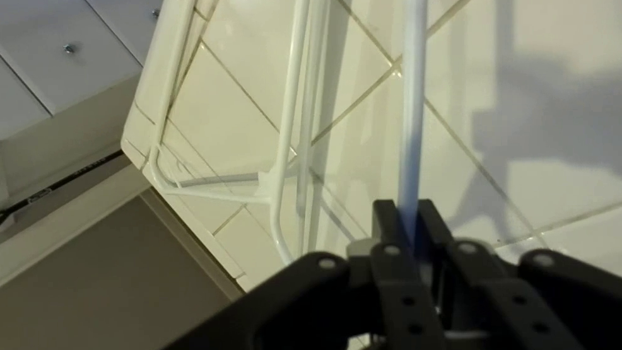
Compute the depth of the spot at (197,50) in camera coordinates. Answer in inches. 13.1
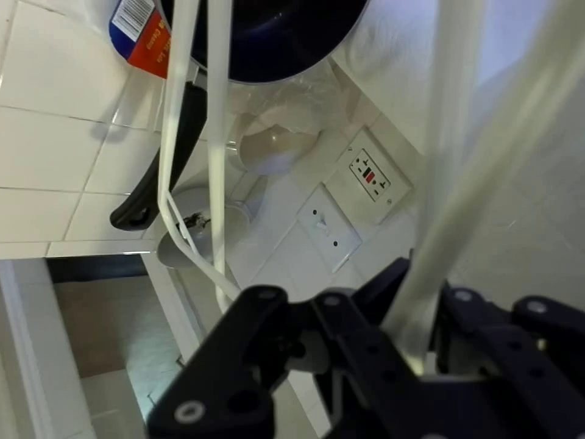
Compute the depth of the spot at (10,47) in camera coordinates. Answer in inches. 17.2
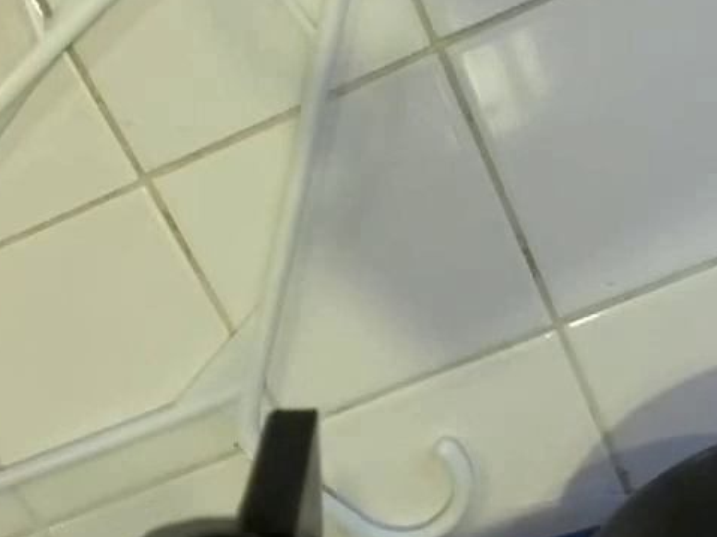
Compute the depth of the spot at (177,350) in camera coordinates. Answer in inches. 16.4
